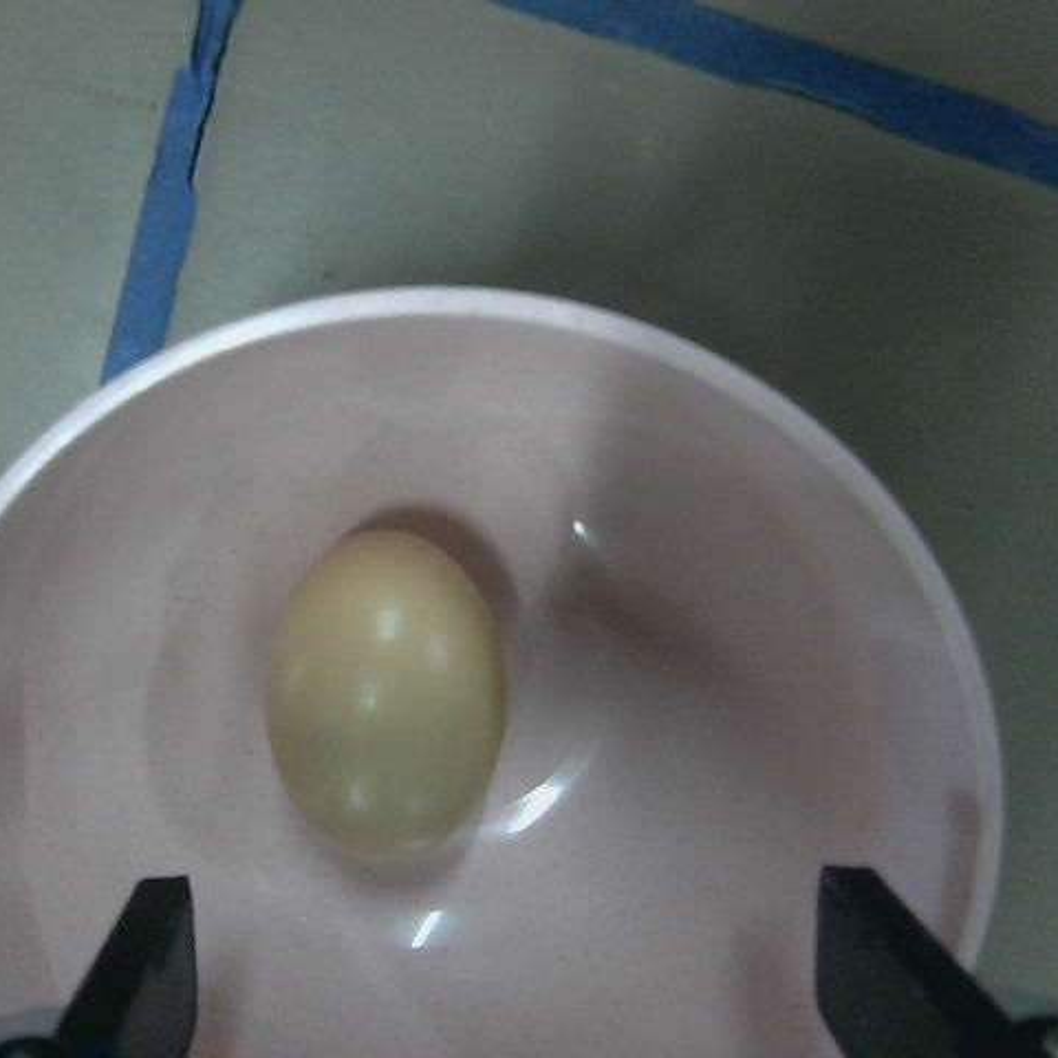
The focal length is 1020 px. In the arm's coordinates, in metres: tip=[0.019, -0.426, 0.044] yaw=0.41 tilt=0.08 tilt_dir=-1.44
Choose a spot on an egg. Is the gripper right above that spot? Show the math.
Egg: at (386, 695)
Spot straight below the gripper: (487, 786)
Gap right in the image ≈ -0.018 m
Gap up in the image ≈ 0.030 m
Image right, in the arm's axes = (cos(yaw), sin(yaw)) = (cos(0.41), sin(0.41)) = (0.917, 0.399)
Image up, in the arm's axes = (-sin(yaw), cos(yaw)) = (-0.399, 0.917)
Move = gap right × image right + gap up × image up = -0.018 × (0.917, 0.399) + 0.030 × (-0.399, 0.917) = (-0.028, 0.020) m
Target = tip + move = (0.019, -0.426) + (-0.028, 0.020) = (-0.009, -0.406) m
Length of the move = √((-0.028)² + 0.020²) = 0.034 m
Lined up (within 0.02 m)? 0.034 ≥ 0.02, so no
